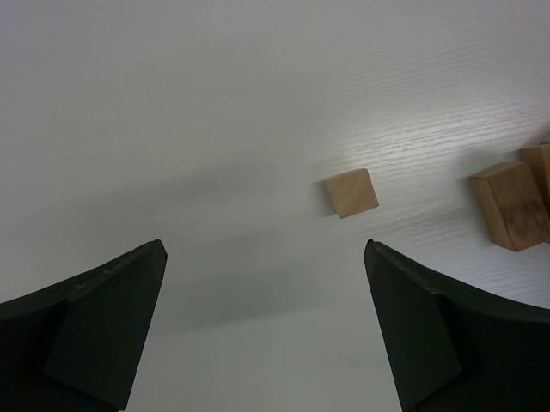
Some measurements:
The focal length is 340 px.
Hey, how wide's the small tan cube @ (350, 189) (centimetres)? 3.1 centimetres.
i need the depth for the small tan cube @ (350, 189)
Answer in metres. 0.245 metres.
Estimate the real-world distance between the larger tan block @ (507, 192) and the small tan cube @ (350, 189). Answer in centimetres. 11.2 centimetres.
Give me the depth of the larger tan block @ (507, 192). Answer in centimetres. 23.8 centimetres.
